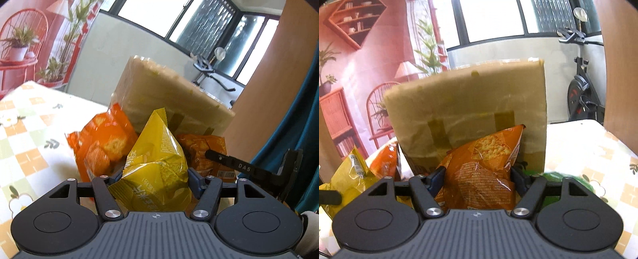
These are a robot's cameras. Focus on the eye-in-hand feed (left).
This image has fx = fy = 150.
Question: Determine whether the spot at (x=165, y=186) is positioned farther from the camera than the tape-patched cardboard box seen at (x=167, y=93). Write 1 for yes and 0 for no.
Answer: 0

Question: From the yellow chip bag seen at (x=155, y=169), how far is the tape-patched cardboard box seen at (x=167, y=93), in centimeters?
Answer: approximately 19 cm

Question: How far from the camera would you say the yellow chip bag seen at (x=155, y=169) is, in centimeters?
Answer: approximately 12 cm

Question: How far away does the spot at (x=177, y=26) sit from the point where this was shot, in centimeters?
Answer: approximately 152 cm

